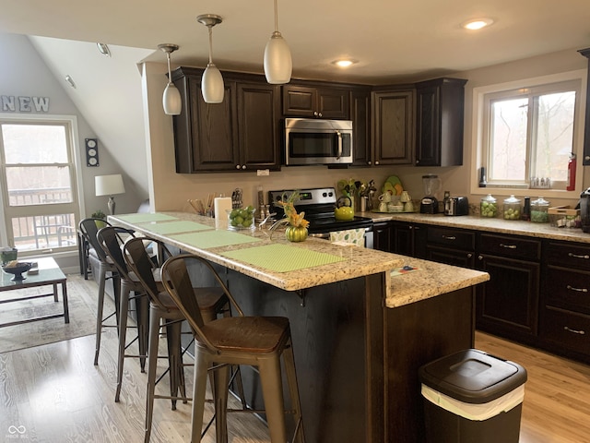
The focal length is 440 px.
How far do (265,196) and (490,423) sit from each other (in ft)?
10.1

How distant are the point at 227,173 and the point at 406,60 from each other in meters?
1.87

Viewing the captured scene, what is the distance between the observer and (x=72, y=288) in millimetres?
5434

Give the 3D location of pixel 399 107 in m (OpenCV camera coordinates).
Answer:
(1.07, -1.17, 4.52)

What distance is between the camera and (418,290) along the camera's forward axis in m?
1.82

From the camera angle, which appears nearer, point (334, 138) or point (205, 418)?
point (205, 418)

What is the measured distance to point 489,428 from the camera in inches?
64.2

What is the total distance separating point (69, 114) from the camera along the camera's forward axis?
603 centimetres

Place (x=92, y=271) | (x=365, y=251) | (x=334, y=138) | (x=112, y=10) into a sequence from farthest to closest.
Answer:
(x=92, y=271) → (x=334, y=138) → (x=112, y=10) → (x=365, y=251)

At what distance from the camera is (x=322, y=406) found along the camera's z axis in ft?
6.41

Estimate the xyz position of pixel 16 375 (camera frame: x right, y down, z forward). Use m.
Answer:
(-1.99, 1.10, 3.15)

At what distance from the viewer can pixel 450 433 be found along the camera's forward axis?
1.67 m

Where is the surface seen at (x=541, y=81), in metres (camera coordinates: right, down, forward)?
(2.09, -1.18, 3.73)

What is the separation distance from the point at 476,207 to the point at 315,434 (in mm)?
3075

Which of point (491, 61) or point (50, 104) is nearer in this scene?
point (491, 61)

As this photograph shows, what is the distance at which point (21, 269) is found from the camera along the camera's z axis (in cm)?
416

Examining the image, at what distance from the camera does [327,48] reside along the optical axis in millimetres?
3307

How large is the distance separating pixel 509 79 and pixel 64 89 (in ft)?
17.9

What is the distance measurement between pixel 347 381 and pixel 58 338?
121 inches

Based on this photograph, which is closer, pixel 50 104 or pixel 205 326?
pixel 205 326

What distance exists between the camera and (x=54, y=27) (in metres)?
2.65

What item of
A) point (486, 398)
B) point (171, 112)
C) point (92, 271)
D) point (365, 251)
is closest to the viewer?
point (486, 398)

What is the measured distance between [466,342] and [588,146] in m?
2.09
